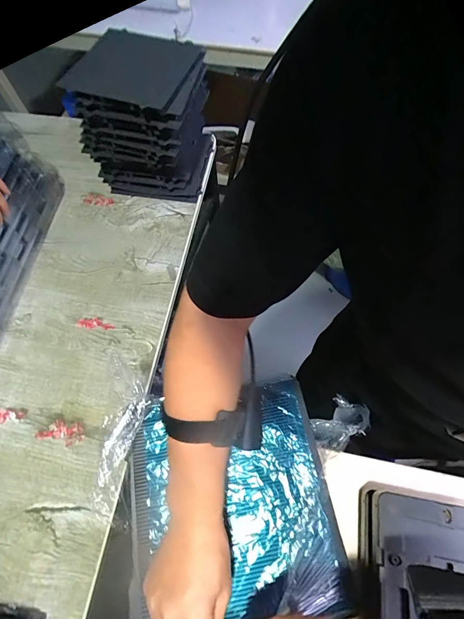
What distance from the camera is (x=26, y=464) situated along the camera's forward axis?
1.576 feet

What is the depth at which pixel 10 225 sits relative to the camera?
0.555 meters

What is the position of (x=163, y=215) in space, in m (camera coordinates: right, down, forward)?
(-0.139, -0.192, 0.666)

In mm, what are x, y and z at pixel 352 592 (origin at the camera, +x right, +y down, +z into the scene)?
(123, 290, 335)

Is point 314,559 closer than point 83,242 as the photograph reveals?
Yes

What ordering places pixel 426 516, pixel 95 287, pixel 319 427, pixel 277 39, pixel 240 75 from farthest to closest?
pixel 240 75 > pixel 277 39 > pixel 95 287 > pixel 319 427 > pixel 426 516

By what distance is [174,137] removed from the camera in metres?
0.561

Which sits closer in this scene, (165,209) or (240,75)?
(165,209)

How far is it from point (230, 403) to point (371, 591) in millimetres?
242

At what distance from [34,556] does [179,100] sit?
0.710 metres

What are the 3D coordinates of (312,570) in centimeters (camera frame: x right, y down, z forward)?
(8.3, 26.9, 33.7)

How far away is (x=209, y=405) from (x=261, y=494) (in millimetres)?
144

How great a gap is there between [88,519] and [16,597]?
0.115 metres

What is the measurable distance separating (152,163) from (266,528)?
1.992 ft

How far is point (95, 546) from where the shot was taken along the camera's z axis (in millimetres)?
438

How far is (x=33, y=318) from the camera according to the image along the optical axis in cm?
57.5

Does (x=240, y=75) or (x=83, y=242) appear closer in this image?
(x=83, y=242)

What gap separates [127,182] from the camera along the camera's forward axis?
27.39 inches

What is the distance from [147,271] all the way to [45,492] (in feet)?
1.237

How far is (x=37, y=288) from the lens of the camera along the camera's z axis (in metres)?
0.603

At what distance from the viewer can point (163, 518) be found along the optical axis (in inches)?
14.30

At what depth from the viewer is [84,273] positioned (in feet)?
1.993

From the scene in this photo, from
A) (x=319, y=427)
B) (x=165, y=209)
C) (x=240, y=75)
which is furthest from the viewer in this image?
(x=240, y=75)
